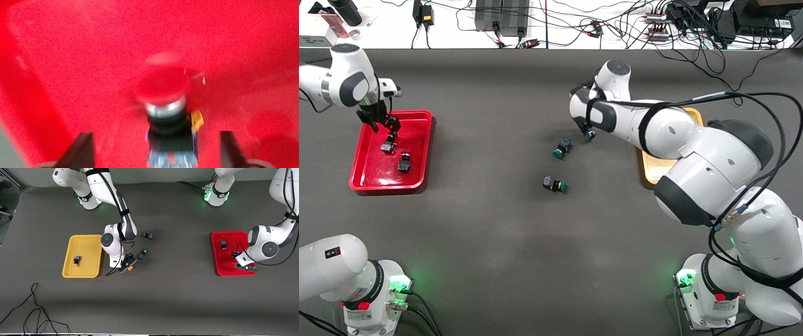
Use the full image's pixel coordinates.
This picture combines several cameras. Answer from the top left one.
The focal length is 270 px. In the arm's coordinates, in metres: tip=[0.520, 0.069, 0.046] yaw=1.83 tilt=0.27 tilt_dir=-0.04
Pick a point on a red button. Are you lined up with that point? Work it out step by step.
Red button: at (169, 119)
Spot straight below the gripper: (162, 128)
Offset right in the picture: about 0.004 m
Offset up in the picture: about 0.008 m
Picture right, in the arm's axes = (cos(yaw), sin(yaw)) = (cos(1.83), sin(1.83)) = (-0.256, 0.967)
Picture up, in the arm's axes = (-sin(yaw), cos(yaw)) = (-0.967, -0.256)
Move = offset right * picture right + offset up * picture up = 0.004 * (-0.256, 0.967) + 0.008 * (-0.967, -0.256) = (-0.009, 0.002) m
New position = tip + move = (0.520, 0.069) + (-0.009, 0.002) = (0.511, 0.071) m
Distance to move = sqrt((-0.009)^2 + 0.002^2) = 0.009 m
Lined up (within 0.02 m)? 0.009 < 0.02, so yes
